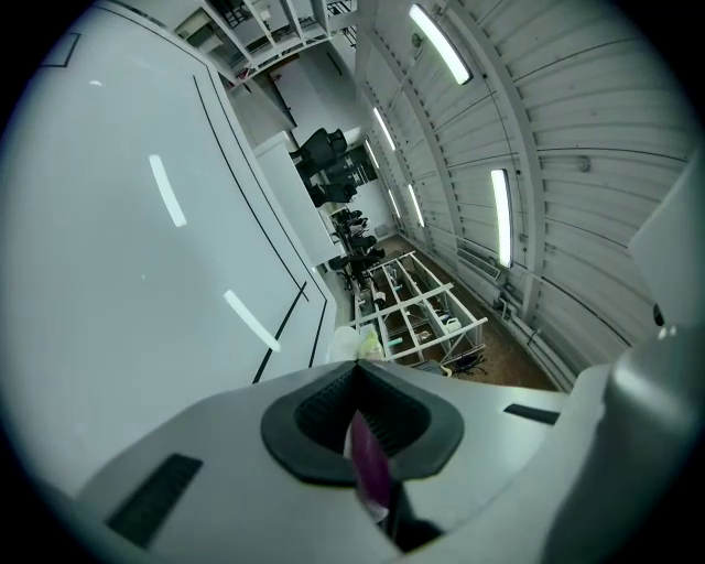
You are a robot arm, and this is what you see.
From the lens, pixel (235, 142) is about 0.7 feet away.
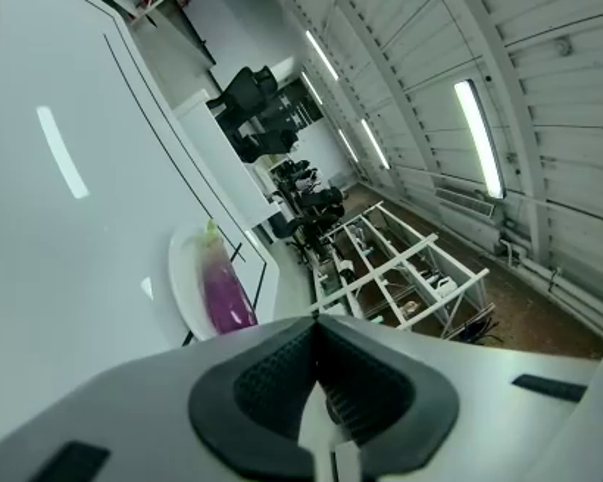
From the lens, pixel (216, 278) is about 0.8 feet away.
